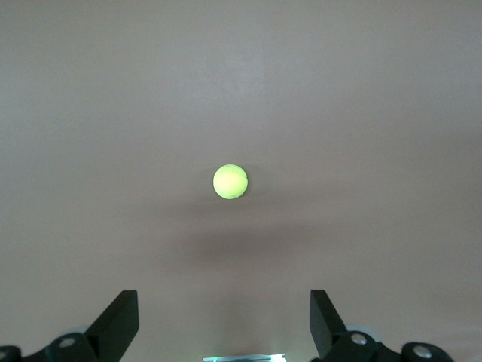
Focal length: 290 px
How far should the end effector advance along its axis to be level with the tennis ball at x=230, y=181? 38.0 cm or so.
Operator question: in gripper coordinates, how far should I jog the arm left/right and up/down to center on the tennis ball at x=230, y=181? You'd move 1.5 cm left and 3.4 cm up.
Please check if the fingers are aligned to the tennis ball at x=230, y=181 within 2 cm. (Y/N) N.
